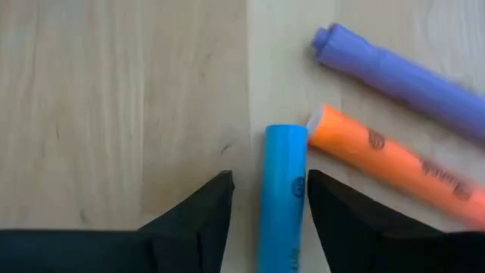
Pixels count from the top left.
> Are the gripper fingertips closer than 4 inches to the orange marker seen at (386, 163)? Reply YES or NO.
YES
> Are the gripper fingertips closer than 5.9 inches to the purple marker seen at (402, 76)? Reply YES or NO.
YES
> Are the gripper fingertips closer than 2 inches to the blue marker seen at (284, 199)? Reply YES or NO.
YES
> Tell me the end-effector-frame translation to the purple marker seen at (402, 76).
2.1 inches to the right, then 1.7 inches up, then 0.2 inches forward
